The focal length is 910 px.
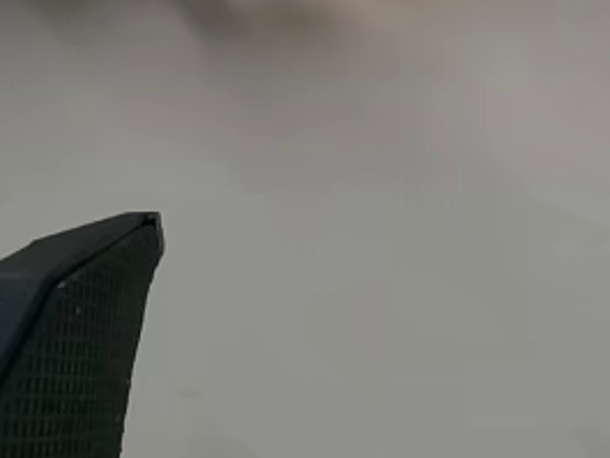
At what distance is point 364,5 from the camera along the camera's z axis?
287 millimetres

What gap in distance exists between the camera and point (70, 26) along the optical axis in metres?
0.269

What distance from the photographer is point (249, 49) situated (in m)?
0.269

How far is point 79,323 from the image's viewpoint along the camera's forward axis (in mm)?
82

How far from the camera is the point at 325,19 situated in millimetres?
281

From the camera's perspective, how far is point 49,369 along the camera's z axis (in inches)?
2.97

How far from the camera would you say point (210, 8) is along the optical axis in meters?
0.280

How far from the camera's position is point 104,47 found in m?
0.265
